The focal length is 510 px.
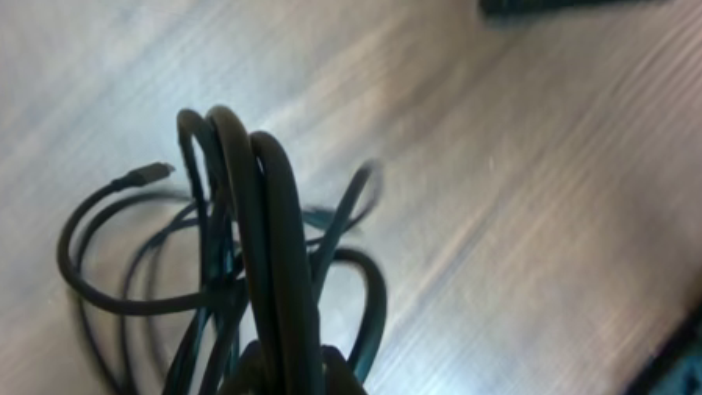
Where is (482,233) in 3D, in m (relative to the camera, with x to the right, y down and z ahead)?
(0.105, 0.029, 0.423)

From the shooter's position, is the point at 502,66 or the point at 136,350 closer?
the point at 136,350

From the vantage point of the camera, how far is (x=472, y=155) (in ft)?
1.386

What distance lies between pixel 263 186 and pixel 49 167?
0.299 meters

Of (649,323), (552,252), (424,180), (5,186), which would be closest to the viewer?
(5,186)

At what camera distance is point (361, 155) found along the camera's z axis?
0.391 m

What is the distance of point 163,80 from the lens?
344 mm

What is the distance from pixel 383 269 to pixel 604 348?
215 millimetres

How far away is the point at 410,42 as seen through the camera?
40.7 centimetres

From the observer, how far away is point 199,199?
1.122 ft

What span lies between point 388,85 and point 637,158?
243 mm

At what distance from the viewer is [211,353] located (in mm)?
334

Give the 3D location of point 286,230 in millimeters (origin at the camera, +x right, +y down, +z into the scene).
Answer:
(-10, 5, 81)

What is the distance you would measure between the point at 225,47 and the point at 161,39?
4.5 centimetres

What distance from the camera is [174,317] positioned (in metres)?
0.342

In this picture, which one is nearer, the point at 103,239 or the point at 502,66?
the point at 103,239

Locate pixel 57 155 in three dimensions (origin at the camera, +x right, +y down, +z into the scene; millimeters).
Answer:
(-197, -28, 321)

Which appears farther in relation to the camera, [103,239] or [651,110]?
[651,110]

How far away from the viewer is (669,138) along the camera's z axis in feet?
1.602

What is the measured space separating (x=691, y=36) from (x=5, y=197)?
0.594 metres

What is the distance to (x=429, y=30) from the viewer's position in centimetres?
41.3

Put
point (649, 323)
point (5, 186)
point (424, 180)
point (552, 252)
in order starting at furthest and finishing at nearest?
point (649, 323), point (552, 252), point (424, 180), point (5, 186)

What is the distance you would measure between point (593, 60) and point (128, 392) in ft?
1.510
